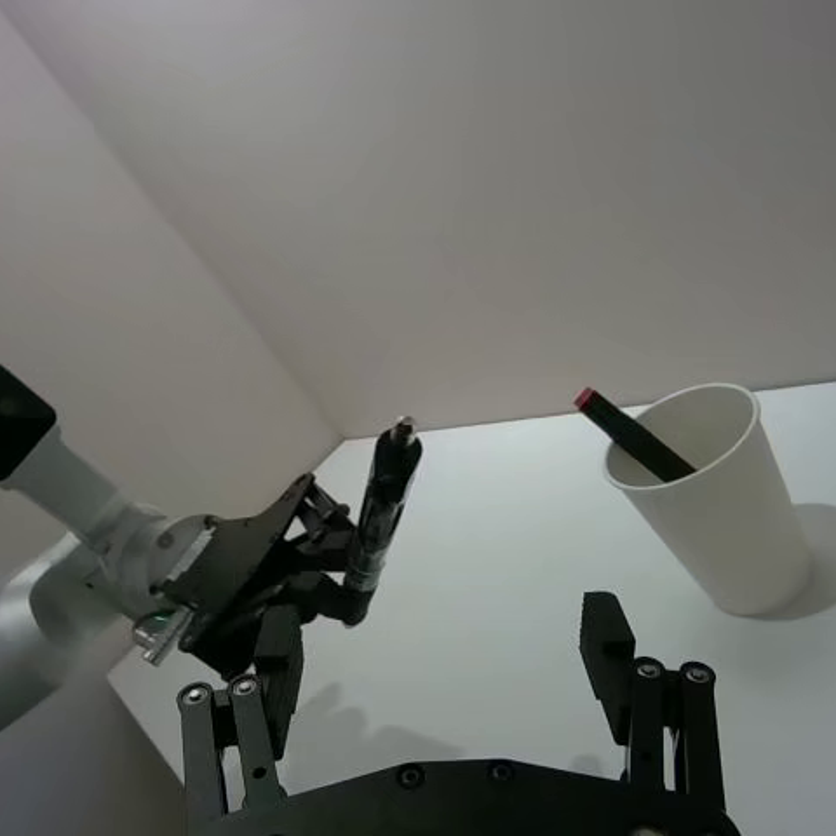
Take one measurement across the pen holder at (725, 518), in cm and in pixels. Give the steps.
Actual size ≈ 12.8 cm
Edge pixels: (669, 397), (742, 613)
Size in pixels = √((742 - 669)² + (613 - 397)²) = 228 px
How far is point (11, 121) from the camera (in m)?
0.80
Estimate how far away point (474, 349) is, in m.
0.74
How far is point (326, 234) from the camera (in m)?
0.76
